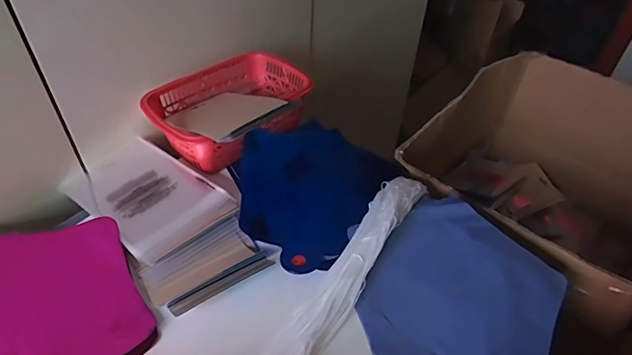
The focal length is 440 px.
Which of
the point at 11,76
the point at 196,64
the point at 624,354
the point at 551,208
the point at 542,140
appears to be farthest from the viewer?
the point at 542,140

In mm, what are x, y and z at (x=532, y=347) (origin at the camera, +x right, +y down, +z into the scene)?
(219, 172, 439)

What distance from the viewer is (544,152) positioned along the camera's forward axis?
4.036 feet

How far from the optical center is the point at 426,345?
1.408 ft

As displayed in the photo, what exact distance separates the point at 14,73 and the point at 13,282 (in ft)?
1.045

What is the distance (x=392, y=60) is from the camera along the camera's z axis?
1170 mm

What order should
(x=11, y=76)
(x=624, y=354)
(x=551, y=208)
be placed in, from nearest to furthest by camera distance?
(x=11, y=76) → (x=624, y=354) → (x=551, y=208)

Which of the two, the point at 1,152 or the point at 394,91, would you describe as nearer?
the point at 1,152

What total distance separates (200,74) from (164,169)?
0.165 metres

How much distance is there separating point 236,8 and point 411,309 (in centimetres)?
54.6

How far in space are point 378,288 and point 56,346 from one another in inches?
12.64

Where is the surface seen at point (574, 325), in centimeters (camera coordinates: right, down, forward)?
(52.1, 30.0, 87.8)

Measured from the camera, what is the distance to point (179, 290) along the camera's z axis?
0.457 metres

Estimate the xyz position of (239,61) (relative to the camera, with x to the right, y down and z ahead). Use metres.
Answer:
(-0.120, -0.180, 0.689)

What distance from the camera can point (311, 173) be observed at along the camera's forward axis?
58.5 centimetres

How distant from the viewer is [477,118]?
0.940 metres

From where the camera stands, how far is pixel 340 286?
45.3 cm

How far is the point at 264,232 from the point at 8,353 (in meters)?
0.267

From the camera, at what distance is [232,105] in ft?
2.022

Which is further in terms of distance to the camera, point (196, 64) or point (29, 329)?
point (196, 64)

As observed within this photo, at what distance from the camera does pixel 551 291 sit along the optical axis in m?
0.494

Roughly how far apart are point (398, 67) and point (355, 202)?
73.0 centimetres

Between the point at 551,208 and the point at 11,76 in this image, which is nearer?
the point at 11,76
